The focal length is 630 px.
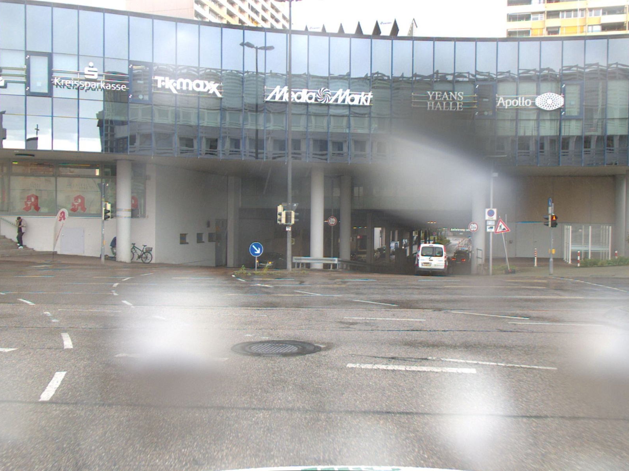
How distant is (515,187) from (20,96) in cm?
3118

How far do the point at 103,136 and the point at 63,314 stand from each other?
70.7 ft

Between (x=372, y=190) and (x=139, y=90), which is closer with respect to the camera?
(x=139, y=90)

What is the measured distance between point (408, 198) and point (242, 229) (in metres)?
14.1

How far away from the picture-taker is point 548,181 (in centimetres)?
4280

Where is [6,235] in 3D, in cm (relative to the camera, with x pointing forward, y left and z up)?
(3569, 1729, 1)

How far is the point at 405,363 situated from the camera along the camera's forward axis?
24.7ft

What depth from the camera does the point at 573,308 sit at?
12702 millimetres

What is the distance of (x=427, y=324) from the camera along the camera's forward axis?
10798mm

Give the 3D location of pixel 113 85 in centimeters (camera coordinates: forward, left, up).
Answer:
(3192, 1011, 719)

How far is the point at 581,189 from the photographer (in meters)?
42.6

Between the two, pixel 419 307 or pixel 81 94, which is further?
pixel 81 94

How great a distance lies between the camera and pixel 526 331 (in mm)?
9850

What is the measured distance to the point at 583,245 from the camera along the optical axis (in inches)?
1519

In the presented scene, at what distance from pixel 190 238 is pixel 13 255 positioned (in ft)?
38.4

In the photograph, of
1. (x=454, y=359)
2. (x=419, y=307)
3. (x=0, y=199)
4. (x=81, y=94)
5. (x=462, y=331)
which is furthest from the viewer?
(x=0, y=199)

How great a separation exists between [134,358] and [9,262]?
82.8 ft

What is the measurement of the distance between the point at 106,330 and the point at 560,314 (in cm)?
807

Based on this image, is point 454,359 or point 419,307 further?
point 419,307

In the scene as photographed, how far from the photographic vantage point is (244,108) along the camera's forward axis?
114 feet

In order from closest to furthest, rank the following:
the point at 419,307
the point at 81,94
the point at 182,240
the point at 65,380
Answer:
the point at 65,380
the point at 419,307
the point at 81,94
the point at 182,240

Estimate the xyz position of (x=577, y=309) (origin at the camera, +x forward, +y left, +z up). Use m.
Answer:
(12.79, -5.32, -1.42)

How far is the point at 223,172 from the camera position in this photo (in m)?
44.5
